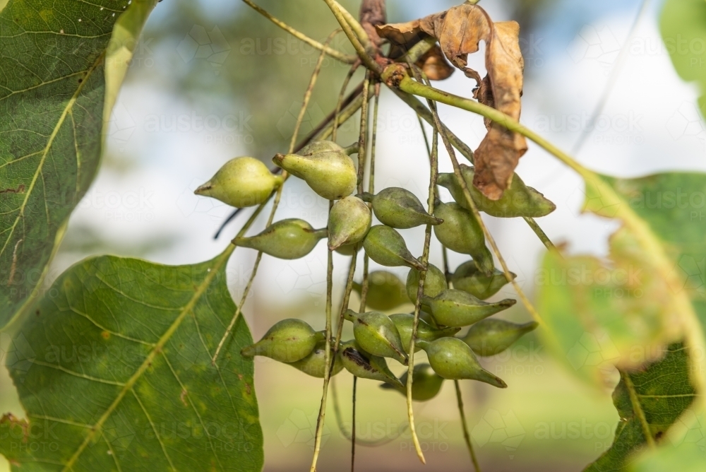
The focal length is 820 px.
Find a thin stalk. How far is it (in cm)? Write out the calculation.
Location: (421, 292)
Edges: (418, 456), (435, 131)
Span in pixels = √((435 − 418)² + (456 − 131)²) = 325 px
Actual span ≈ 10.8 cm
Distance = focal length × actual span / span in pixels = 820 × 10.8 / 325 = 27.2 cm
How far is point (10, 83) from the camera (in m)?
0.306
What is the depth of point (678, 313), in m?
0.230
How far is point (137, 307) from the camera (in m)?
0.325
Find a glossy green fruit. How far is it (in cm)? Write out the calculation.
Location: (506, 203)
Edges: (437, 181), (554, 209)
Span in pixels = √((554 − 437)² + (209 − 181)²) = 120 px
Actual span ≈ 3.9 cm
Distance = focal length × actual span / span in pixels = 820 × 3.9 / 120 = 26.6 cm
